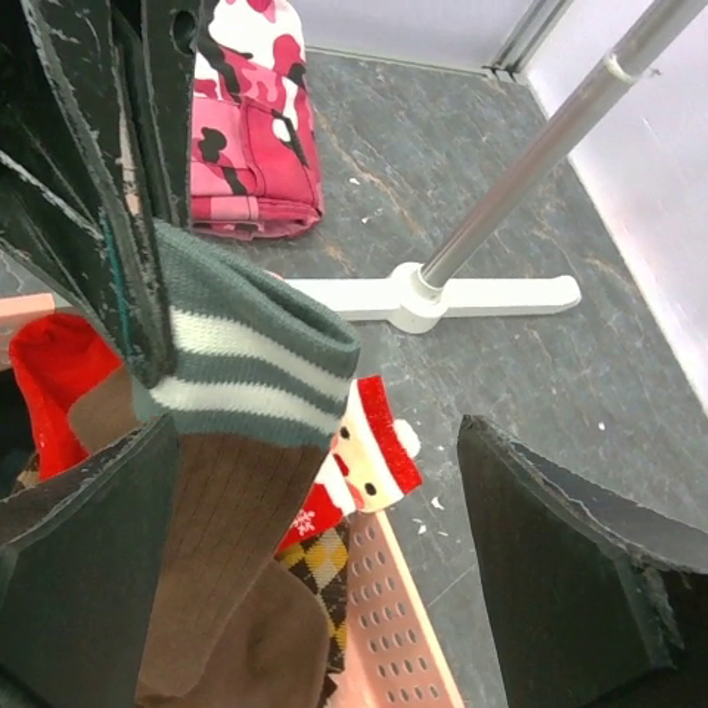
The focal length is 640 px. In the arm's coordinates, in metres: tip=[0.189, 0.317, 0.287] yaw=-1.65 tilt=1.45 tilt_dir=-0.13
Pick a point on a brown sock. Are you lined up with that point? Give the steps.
Brown sock: pixel (269, 660)
Going straight down, the gripper lands at: (297, 450)
Gap right in the image ≈ 0.048 m (as if seen from straight overhead; perspective puts the point's pixel left of the landing spot)
Gap up in the image ≈ -0.029 m
Image right, in the arm's axes = (cos(yaw), sin(yaw)) = (cos(-1.65), sin(-1.65)) = (-0.079, -0.997)
Image up, in the arm's axes = (-sin(yaw), cos(yaw)) = (0.997, -0.079)
Move = gap right · image right + gap up · image up = 0.048 · (-0.079, -0.997) + (-0.029) · (0.997, -0.079) = (-0.033, -0.046) m
New position = tip + move = (0.189, 0.317) + (-0.033, -0.046) = (0.156, 0.271) m
Length of the move = √((-0.033)² + (-0.046)²) = 0.057 m
Lined up (within 0.02 m)? 0.057 ≥ 0.02, so no
